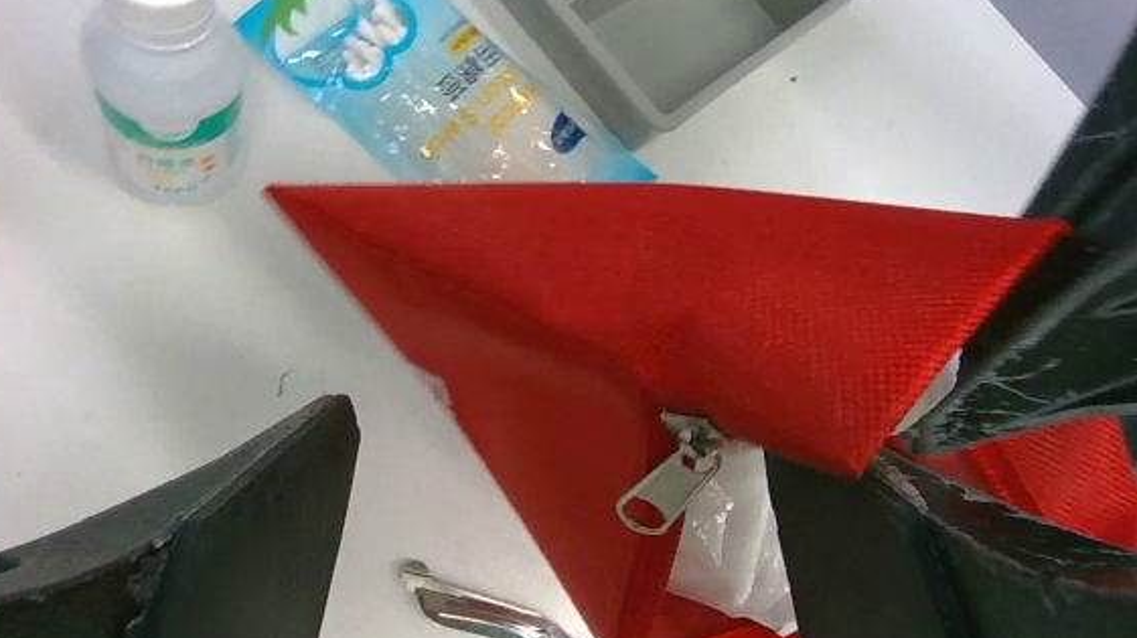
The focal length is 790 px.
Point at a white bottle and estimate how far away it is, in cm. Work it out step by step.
Position in the image: (161, 51)
Endpoints: (93, 82), (237, 40)
Size in pixels = √((237 - 93)² + (82 - 40)²) = 150 px
Physical size ≈ 4.3 cm
Distance = focal length · physical size / size in pixels = 790 · 4.3 / 150 = 22.6 cm
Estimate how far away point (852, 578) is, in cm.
10.3
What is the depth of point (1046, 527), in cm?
8.6
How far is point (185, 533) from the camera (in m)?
0.084
